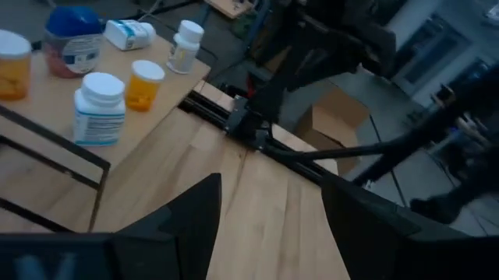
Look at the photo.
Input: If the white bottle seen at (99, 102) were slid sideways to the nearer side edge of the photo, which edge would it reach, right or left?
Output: left
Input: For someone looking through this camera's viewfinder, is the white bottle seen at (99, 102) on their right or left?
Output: left
